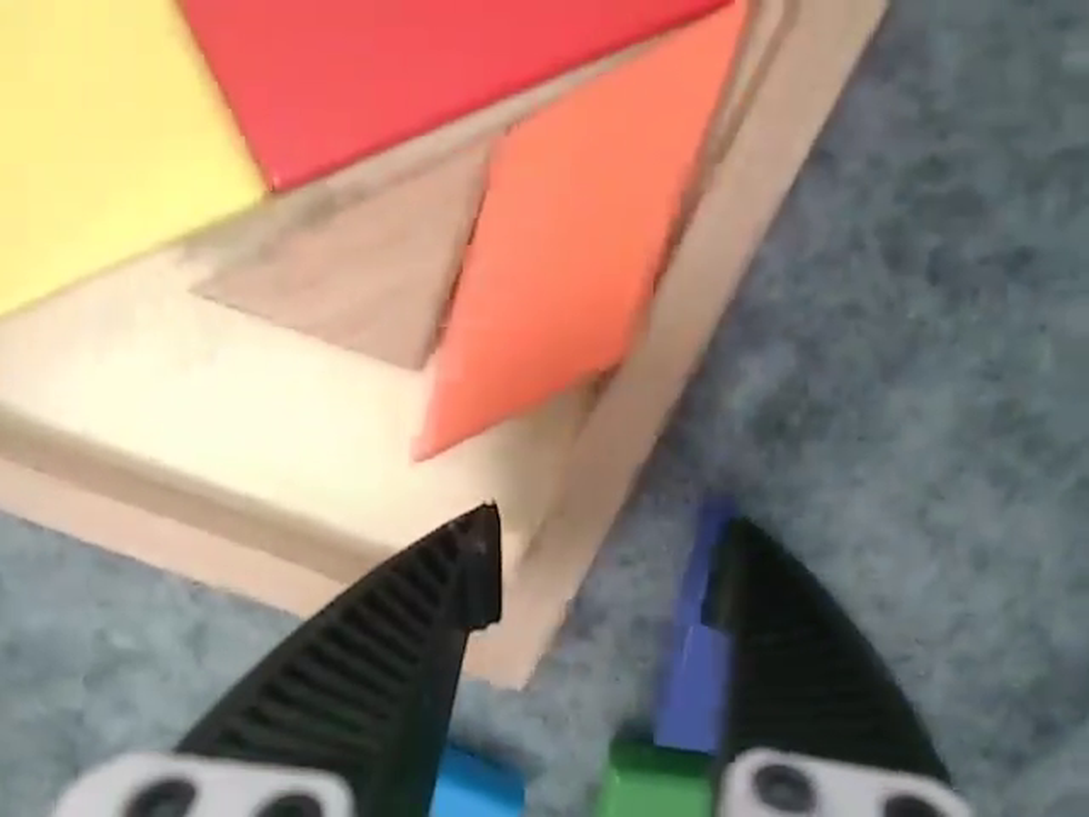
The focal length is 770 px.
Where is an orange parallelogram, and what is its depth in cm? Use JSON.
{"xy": [579, 254], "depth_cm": 10.5}
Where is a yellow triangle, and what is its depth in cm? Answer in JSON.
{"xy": [101, 154], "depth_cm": 9.9}
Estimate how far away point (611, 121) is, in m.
0.10
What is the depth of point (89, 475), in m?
0.12
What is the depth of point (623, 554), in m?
0.13
